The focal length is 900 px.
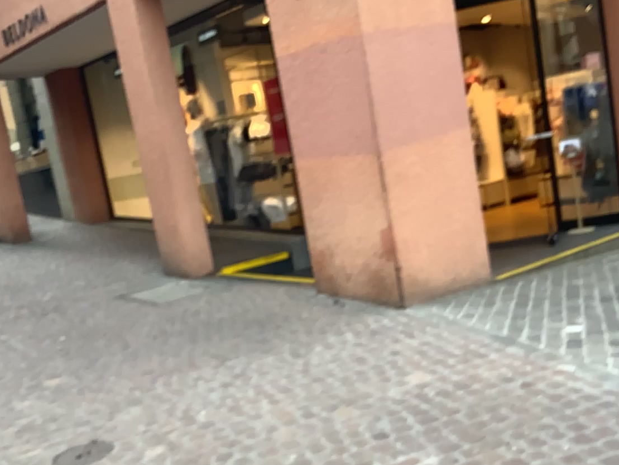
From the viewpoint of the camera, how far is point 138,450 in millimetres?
4154

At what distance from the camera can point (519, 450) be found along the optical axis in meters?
3.44

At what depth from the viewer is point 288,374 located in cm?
493

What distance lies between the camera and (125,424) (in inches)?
178

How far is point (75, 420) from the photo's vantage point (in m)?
4.73

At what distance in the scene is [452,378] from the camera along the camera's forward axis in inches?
174

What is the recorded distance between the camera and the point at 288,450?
3857 mm

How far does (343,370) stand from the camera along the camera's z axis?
15.9ft
